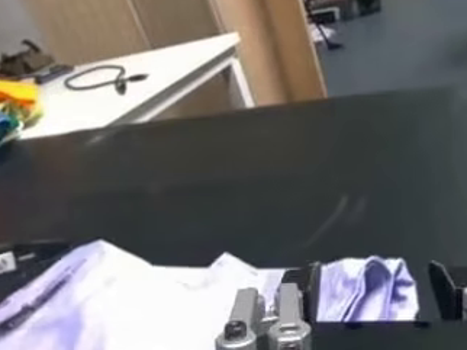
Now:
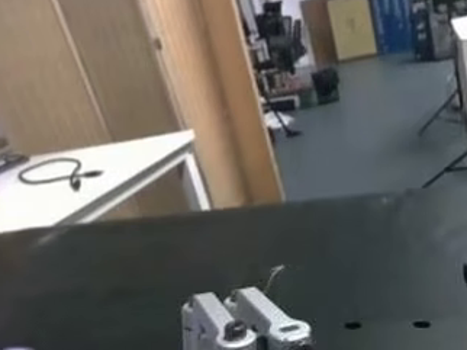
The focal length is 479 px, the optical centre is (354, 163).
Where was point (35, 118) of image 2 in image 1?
[77, 31]
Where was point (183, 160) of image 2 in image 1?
[229, 65]
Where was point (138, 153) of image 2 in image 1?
[181, 56]
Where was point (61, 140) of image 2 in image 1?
[104, 52]
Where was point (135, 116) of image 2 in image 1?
[175, 26]
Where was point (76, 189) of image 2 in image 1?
[121, 93]
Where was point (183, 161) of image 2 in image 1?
[229, 66]
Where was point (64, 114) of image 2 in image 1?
[104, 25]
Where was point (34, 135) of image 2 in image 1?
[78, 51]
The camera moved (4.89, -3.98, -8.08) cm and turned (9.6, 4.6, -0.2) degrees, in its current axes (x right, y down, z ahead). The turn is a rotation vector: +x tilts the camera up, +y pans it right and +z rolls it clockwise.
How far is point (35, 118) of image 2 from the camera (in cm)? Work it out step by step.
In image 1: (77, 31)
Lens distortion: small
Corrected for the turn = (77, 31) rotated by (-9.6, -4.6, 0.2) degrees = (34, 109)
Shift in y = 109 - 118 = -9 px, too small to triangulate
Depth by eye ~ 234.0 cm
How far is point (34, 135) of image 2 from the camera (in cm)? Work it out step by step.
In image 1: (78, 51)
Lens distortion: small
Corrected for the turn = (78, 51) rotated by (-9.6, -4.6, 0.2) degrees = (32, 129)
Shift in y = 129 - 135 = -6 px, too small to triangulate
Depth by eye ~ 237.4 cm
